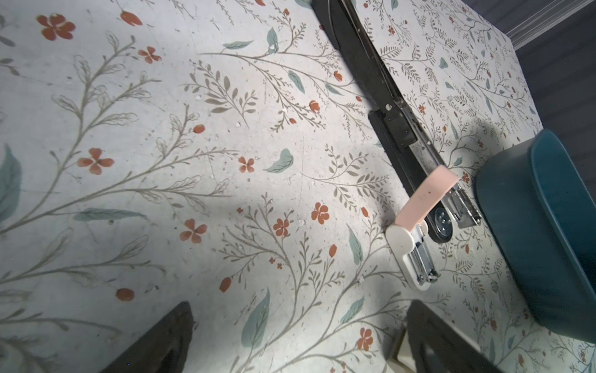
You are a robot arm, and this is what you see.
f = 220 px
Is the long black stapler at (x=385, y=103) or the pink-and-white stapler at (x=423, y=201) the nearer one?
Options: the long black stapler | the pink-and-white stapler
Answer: the pink-and-white stapler
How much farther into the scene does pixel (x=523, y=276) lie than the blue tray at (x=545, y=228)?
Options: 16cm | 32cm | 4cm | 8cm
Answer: 4cm
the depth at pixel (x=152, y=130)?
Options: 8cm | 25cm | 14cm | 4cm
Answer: 14cm
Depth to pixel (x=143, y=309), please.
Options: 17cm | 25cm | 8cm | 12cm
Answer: 12cm
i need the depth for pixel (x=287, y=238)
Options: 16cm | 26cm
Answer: 16cm
